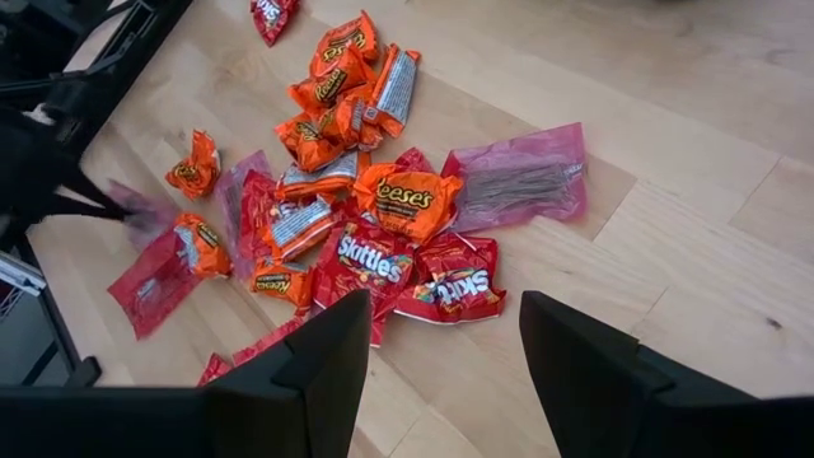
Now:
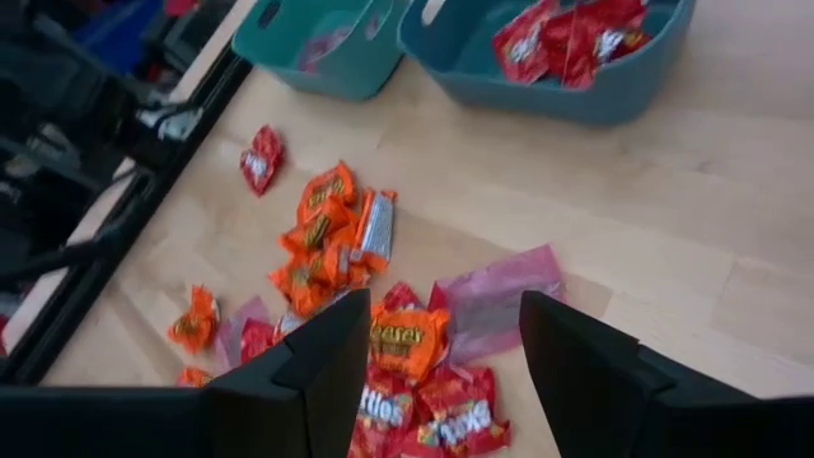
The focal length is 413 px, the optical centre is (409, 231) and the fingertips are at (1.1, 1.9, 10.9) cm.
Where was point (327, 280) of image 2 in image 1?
[337, 136]
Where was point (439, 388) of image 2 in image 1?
[441, 253]
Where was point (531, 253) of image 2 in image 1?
[557, 132]
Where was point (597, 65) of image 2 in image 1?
out of view
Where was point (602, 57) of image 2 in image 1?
out of view
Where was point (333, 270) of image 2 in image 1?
[345, 124]
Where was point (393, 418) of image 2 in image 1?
[391, 275]
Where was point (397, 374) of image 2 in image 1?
[400, 237]
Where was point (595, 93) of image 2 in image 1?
out of view
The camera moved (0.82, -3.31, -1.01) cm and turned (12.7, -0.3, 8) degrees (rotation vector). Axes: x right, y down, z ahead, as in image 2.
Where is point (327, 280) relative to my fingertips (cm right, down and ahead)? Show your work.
Same point in image 1: (337, 136)
Lens distortion: small
Without the rotation = (337, 136) rotated by (-12.7, 0.3, -8) degrees = (335, 239)
Shift in y = 239 - 280 = -41 px
Pixels from centre = 239 - 231 = 8 px
Depth = (focal length × move down - pixels from centre × move ahead) / shift = (413 × (-3.31) - 8 × (-1.01)) / (-41) = (-1367.03 - (-8.08)) / (-41) = -1358.95 / (-41) = 33.1 cm
Right of the camera = (x - centre x) × depth / focal length = (327 - 409) × 33.1 / 413 = -6.6 cm
Down from the camera = (y - centre y) × depth / focal length = (280 - 231) × 33.1 / 413 = 3.9 cm
From the fingertips = (right, down, depth) - fingertips = (-6.6, 3.9, 33.1) - (1.1, 1.9, 10.9) = (-7.7, 2.0, 22.2) cm
Between the fingers? no
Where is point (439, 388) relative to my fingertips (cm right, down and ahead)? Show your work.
Same point in image 1: (441, 253)
Lens distortion: small
Without the rotation = (441, 253) rotated by (-12.7, 0.3, -8) degrees = (454, 342)
Shift in y = 342 - 388 = -46 px
Pixels from centre = 342 - 231 = 111 px
Depth = (focal length × move down - pixels from centre × move ahead) / shift = (413 × (-3.31) - 111 × (-1.01)) / (-46) = (-1367.03 - (-112.11)) / (-46) = -1254.92 / (-46) = 27.3 cm
Right of the camera = (x - centre x) × depth / focal length = (439 - 409) × 27.3 / 413 = 2.0 cm
Down from the camera = (y - centre y) × depth / focal length = (388 - 231) × 27.3 / 413 = 10.4 cm
From the fingertips = (right, down, depth) - fingertips = (2.0, 10.4, 27.3) - (1.1, 1.9, 10.9) = (0.9, 8.5, 16.4) cm
Between the fingers? no
